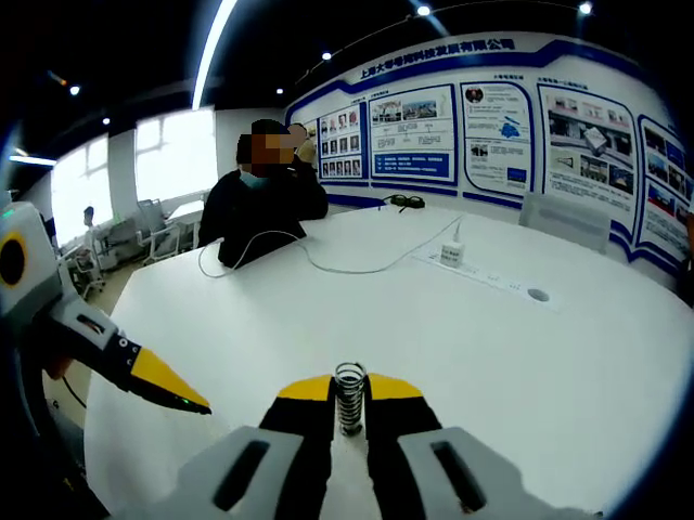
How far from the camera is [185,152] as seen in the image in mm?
3062

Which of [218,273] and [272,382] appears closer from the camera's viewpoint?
[272,382]

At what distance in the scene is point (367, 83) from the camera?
88.59 inches

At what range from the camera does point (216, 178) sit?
12.075 ft

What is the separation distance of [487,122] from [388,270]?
6.665 ft

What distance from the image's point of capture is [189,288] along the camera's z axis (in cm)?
33.2

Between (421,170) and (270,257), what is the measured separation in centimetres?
223.1

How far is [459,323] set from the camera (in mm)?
238

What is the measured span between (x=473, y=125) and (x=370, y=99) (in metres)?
1.433

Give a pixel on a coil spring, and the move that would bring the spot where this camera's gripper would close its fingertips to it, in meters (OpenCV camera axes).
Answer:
(348, 400), offset (-0.005, 0.009, -0.018)

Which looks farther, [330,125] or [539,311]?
[330,125]

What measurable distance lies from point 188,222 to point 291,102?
146.66 inches

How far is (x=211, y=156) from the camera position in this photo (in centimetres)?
345.3

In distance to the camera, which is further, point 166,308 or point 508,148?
point 508,148

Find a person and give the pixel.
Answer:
[266, 202]

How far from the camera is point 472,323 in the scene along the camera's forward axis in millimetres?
235

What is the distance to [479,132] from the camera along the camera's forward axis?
154.9 cm

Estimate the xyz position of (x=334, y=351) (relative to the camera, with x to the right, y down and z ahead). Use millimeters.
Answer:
(-16, 81, 211)

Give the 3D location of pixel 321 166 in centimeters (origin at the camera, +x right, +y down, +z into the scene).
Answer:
(-49.5, -170.7, 353.9)
